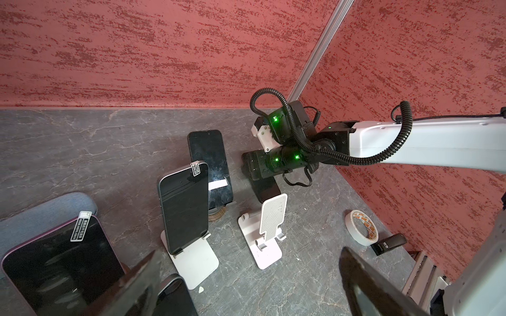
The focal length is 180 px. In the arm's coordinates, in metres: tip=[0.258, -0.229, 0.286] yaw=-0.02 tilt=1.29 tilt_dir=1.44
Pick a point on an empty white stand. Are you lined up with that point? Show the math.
Empty white stand: pixel (269, 227)
Where the gripper would land, going straight down: below the picture
Gap right in the picture ≈ 0.120 m
Gap up in the picture ≈ 0.131 m
Picture right, in the arm's axes = (cos(yaw), sin(yaw)) = (cos(-0.02), sin(-0.02)) = (1.000, -0.020)
Picture up, in the arm's axes = (-sin(yaw), cos(yaw)) = (0.020, 1.000)
Move = gap right × picture right + gap up × picture up = 0.120 × (1.000, -0.020) + 0.131 × (0.020, 1.000) = (0.123, 0.129) m
New position = tip + move = (0.258, -0.229) + (0.123, 0.129) = (0.381, -0.100) m
Length of the move = √(0.123² + 0.129²) = 0.178 m
Lined up (within 0.02 m)? 0.178 ≥ 0.02, so no
